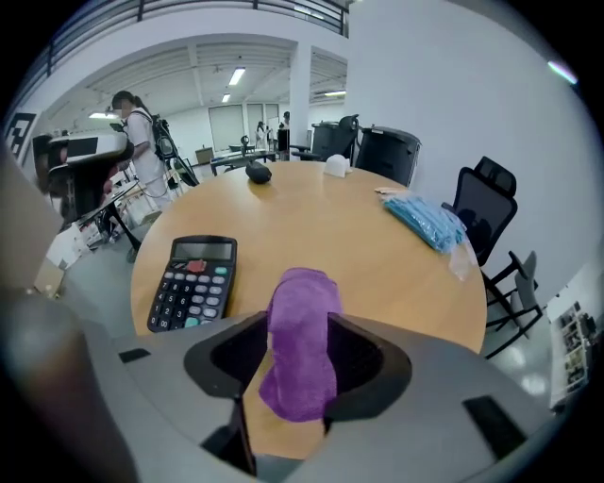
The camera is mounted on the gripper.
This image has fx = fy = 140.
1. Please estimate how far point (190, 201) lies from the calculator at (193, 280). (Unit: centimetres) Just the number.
35.3
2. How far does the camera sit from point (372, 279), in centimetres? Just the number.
20.0
